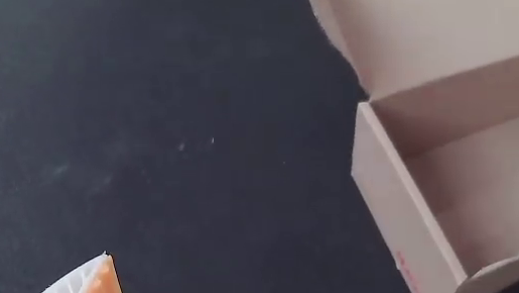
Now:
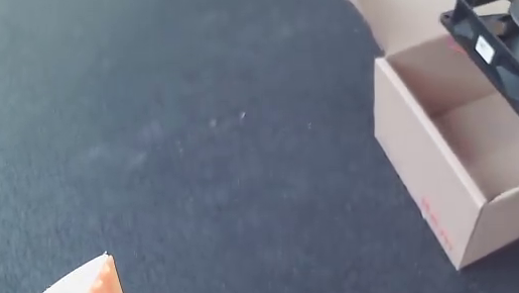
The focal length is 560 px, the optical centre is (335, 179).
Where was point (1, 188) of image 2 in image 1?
out of view
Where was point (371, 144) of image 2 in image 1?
[347, 184]
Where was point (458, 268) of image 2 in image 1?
out of view
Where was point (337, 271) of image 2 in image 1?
out of view
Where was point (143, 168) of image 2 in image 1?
[107, 192]
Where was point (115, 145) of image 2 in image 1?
[79, 165]
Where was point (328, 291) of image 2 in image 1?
out of view
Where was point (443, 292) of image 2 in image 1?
out of view
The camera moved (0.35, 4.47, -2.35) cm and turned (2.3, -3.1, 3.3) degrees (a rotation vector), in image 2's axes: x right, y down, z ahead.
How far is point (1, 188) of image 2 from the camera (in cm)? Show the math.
Same point in image 1: out of view, so can't triangulate
Estimated depth: about 42.1 cm
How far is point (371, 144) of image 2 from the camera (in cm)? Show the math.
Same point in image 1: (347, 184)
Lens distortion: small
With the camera's turn undone = (347, 184) rotated by (-2.3, 3.1, -3.3) degrees = (378, 205)
Disparity in y = 205 - 144 = 61 px
Pixels from centre = 205 - 179 = 26 px
Depth = (focal length * move down - pixels from centre * move ahead) / disparity = (560 * 4.47 - 26 * (-2.35)) / 61 = (2503.2 - (-61.1)) / 61 = 2564.3 / 61 = 42.0 cm
